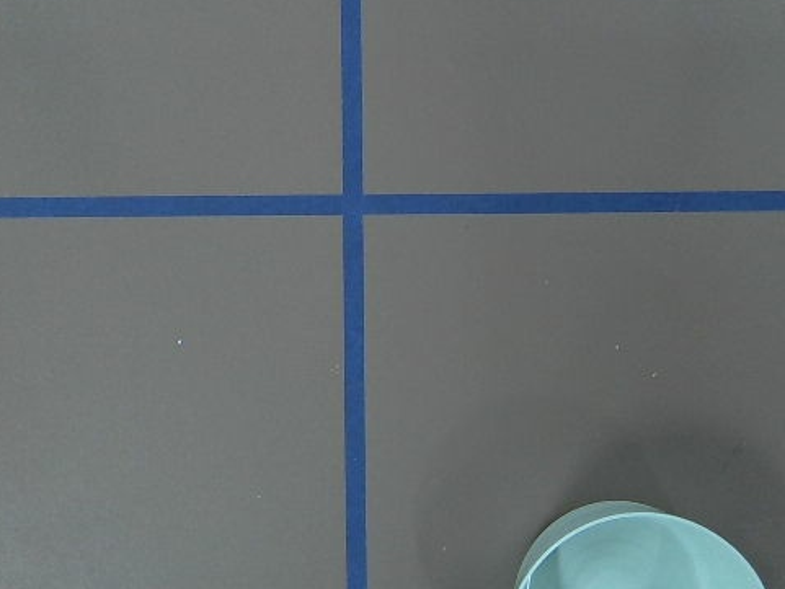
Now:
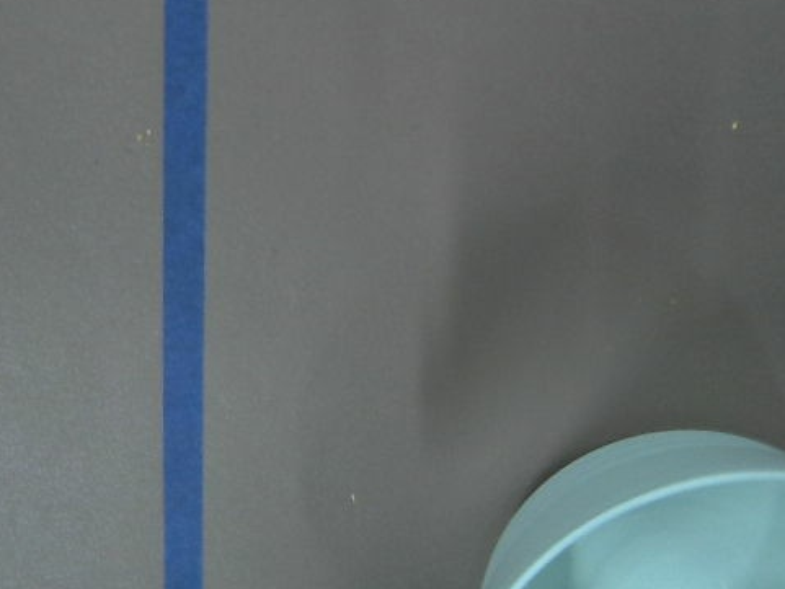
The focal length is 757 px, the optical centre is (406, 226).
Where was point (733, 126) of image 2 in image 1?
[616, 347]
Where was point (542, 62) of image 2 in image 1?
[523, 323]
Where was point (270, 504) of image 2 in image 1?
[401, 555]
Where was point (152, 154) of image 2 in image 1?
[339, 376]
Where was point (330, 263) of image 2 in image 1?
[427, 425]
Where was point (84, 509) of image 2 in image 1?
[304, 563]
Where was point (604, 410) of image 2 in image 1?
[569, 493]
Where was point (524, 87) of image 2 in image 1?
[516, 334]
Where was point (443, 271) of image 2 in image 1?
[483, 426]
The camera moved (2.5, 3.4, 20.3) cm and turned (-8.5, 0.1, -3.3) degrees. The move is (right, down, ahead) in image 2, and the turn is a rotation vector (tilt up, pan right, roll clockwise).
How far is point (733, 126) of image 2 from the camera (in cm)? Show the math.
Same point in image 1: (616, 347)
Lens distortion: small
Without the rotation = (616, 347) rotated by (8.5, -0.1, 3.3) degrees = (608, 245)
Shift in x = 608 − 733 = -125 px
Pixels from centre = 608 − 406 = 202 px
Depth = (focal length × move right − pixels from centre × move ahead) ÷ shift = (757 × 2.5 − 202 × 20.3) ÷ (-125) = (1892.5 − 4100.6) ÷ (-125) = -2208.1 ÷ (-125) = 17.7 cm
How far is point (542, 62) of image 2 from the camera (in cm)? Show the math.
Same point in image 1: (523, 323)
Lens distortion: small
Without the rotation = (523, 323) rotated by (8.5, -0.1, 3.3) degrees = (518, 217)
Shift in y = 217 − 62 = 155 px
Pixels from centre = 217 − 226 = -9 px
Depth = (focal length × move down − pixels from centre × move ahead) ÷ shift = (757 × 3.4 − (-9) × 20.3) ÷ 155 = (2573.8 − (-182.7)) ÷ 155 = 2756.5 ÷ 155 = 17.8 cm
